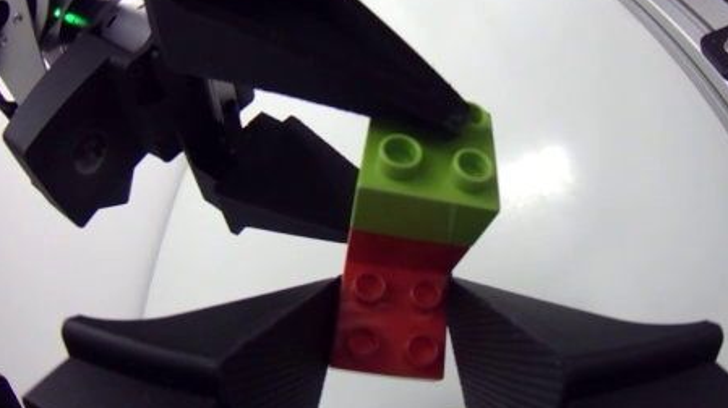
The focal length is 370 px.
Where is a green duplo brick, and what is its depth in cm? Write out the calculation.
Location: (428, 182)
Endpoints: (361, 163), (497, 179)
Size in pixels = √((497 - 361)² + (179 - 163)²) = 137 px
Physical size ≈ 2.8 cm
Depth = focal length · physical size / size in pixels = 370 · 2.8 / 137 = 7.6 cm
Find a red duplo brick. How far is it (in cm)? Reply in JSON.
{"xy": [393, 318], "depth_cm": 9.3}
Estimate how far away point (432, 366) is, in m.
0.087
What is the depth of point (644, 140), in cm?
19.7
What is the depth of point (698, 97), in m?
0.179
